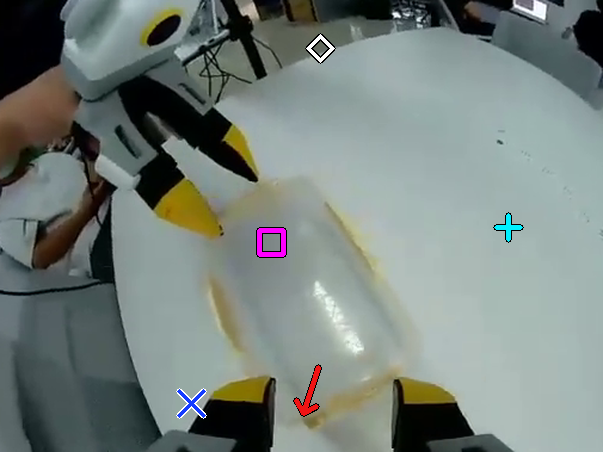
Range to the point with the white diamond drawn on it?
Roughly 244.7 centimetres.
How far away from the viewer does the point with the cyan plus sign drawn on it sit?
Roughly 20.2 centimetres.
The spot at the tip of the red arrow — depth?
Roughly 17.2 centimetres.
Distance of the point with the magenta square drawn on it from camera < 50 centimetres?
Yes.
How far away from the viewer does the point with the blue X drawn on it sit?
Roughly 19.9 centimetres.
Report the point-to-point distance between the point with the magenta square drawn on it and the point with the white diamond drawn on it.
Roughly 306.6 centimetres.
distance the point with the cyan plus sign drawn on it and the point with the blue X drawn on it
Roughly 38.9 centimetres.
